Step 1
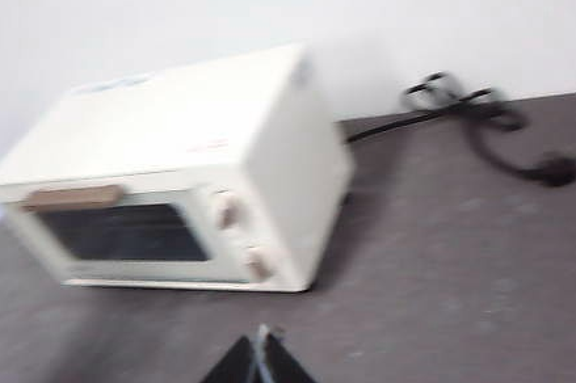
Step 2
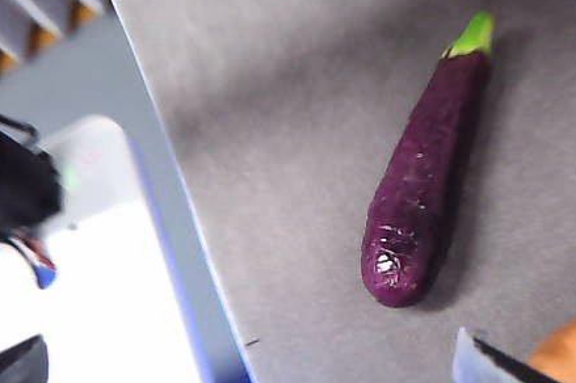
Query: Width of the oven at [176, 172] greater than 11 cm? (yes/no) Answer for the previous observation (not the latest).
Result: Yes.
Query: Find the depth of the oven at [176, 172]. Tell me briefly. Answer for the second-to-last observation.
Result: 53.9 cm from the camera.
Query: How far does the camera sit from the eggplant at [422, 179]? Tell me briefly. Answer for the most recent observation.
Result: Looks like 30.3 cm.
